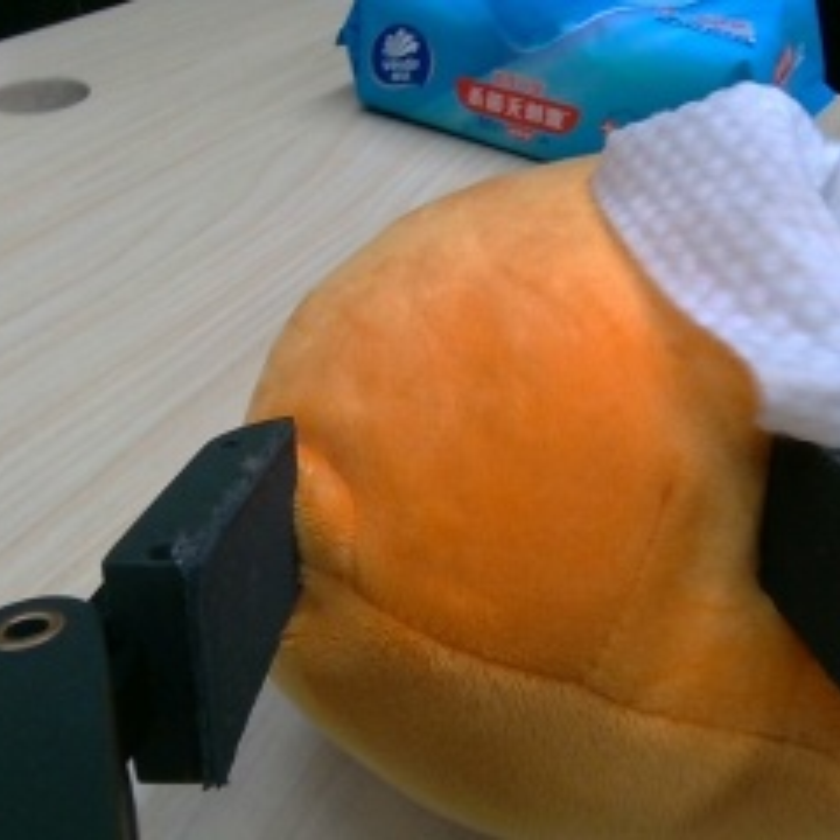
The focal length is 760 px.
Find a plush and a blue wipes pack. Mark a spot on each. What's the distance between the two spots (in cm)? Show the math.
Plush: pixel (544, 656), depth ≈ 10.2 cm
Blue wipes pack: pixel (523, 75), depth ≈ 32.6 cm
Difference across the image ≈ 18.1 cm
Depth difference = 32.6 - 10.2 = 22.4 cm
Total distance = sqrt(difference across the image^2 + depth difference^2) = sqrt(18.1^2 + 22.4^2) = 28.8 cm
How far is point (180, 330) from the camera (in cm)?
24.9
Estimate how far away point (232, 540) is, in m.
0.074
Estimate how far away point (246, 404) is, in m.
0.226
